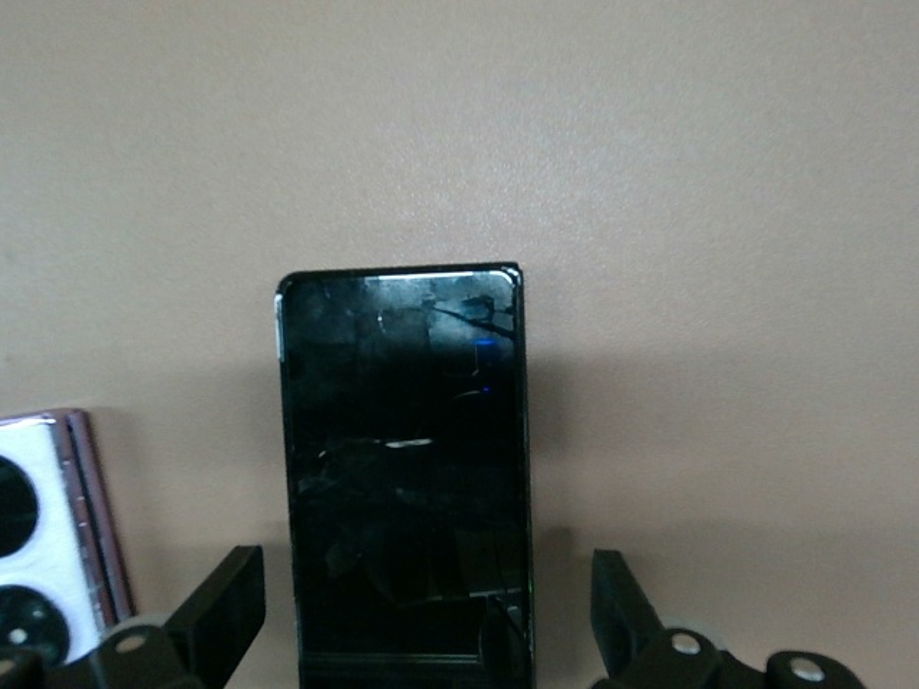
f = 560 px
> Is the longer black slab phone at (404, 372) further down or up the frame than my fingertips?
The longer black slab phone at (404, 372) is further up in the frame.
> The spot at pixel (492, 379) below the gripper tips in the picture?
No.
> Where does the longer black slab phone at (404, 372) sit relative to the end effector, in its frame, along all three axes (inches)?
It needs 0.2 in to the left, 2.2 in up and 0.2 in back.
